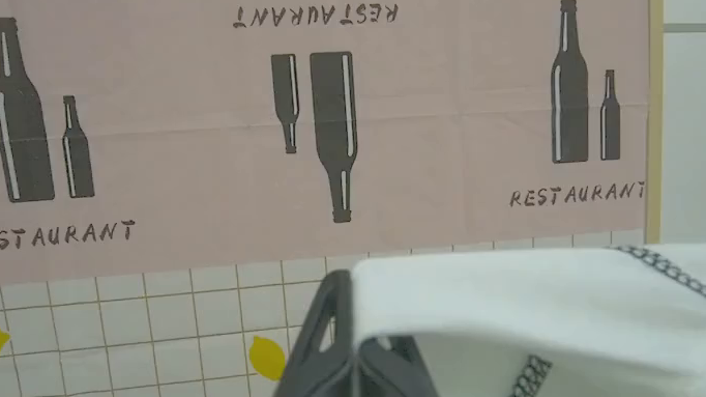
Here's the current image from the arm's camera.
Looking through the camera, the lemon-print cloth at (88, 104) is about 52.2 cm away.
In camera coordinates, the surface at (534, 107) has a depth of 60.1 cm.
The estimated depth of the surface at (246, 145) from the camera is 55.0 cm.
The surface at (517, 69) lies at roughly 59.5 cm from the camera.
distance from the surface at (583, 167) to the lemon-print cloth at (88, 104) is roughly 55.5 cm
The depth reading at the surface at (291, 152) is 55.8 cm.
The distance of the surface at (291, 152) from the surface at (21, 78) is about 28.1 cm.
